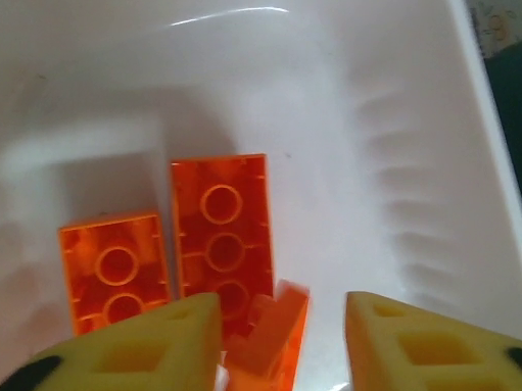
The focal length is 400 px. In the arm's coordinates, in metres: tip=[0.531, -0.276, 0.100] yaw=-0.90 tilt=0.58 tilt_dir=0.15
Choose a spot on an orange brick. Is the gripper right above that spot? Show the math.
Orange brick: pixel (112, 255)
Where the gripper would land: (244, 272)
Gap right in the picture: about -0.042 m
Gap up in the picture: about 0.007 m
Picture right, in the arm's axes = (cos(yaw), sin(yaw)) = (cos(-0.90), sin(-0.90)) = (0.622, -0.783)
Picture up, in the arm's axes = (-sin(yaw), cos(yaw)) = (0.783, 0.622)
Move = gap right * picture right + gap up * picture up = -0.042 * (0.622, -0.783) + 0.007 * (0.783, 0.622) = (-0.021, 0.037) m
Target = tip + move = (0.531, -0.276) + (-0.021, 0.037) = (0.510, -0.239) m
Length of the move = sqrt((-0.021)^2 + 0.037^2) = 0.043 m
Lined up (within 0.02 m)? 0.043 >= 0.02, so no
